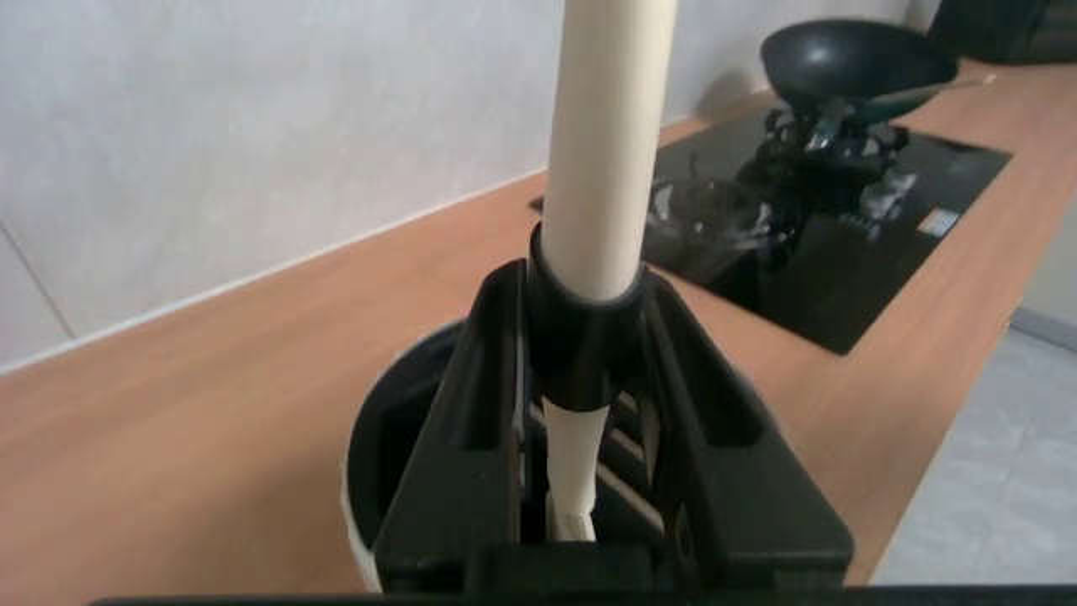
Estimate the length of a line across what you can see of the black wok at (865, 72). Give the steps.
Actual size ≈ 24.6 cm
Edges: (766, 72), (956, 72)
Size in the image = 956 - 766 = 190 px
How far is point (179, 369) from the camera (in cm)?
44.4
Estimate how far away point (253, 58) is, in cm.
47.2
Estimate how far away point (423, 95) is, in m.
0.607
